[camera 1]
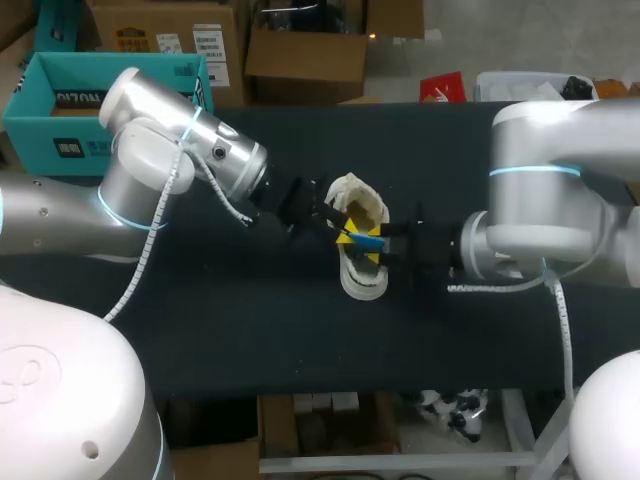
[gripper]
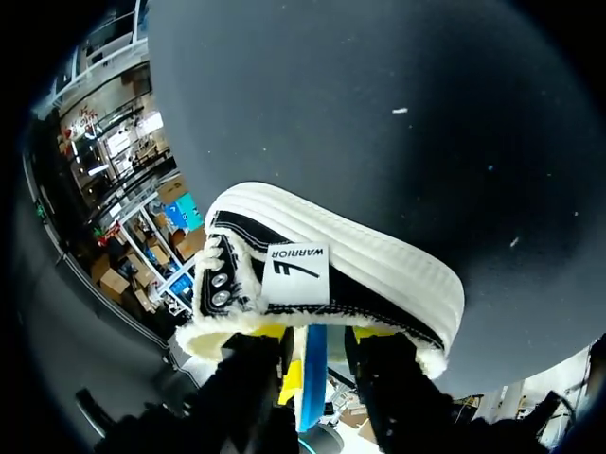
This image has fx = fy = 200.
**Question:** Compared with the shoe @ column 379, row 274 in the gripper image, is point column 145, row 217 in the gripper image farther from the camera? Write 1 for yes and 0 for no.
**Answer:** 1

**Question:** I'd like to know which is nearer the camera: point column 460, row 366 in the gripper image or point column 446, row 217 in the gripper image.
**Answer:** Point column 446, row 217 in the gripper image is nearer the lens.

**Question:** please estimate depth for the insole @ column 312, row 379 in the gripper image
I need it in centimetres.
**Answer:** It's 8.6 cm away.

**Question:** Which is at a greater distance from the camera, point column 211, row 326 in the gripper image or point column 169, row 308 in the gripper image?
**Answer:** Point column 169, row 308 in the gripper image, it's more distant.

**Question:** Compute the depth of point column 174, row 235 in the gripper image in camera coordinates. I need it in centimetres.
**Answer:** 230.9 cm from the camera.

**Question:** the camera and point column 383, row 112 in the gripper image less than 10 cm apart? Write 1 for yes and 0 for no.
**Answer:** 1

